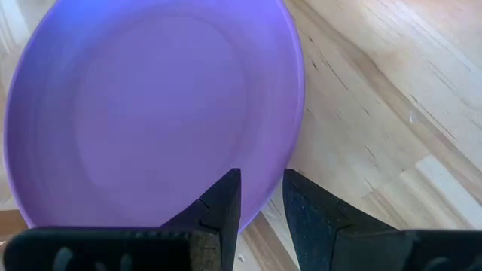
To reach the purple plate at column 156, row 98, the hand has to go left.
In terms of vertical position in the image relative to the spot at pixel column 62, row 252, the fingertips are further up.
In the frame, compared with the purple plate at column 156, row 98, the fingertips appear lower.
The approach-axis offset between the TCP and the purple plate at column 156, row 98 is 7 centimetres.
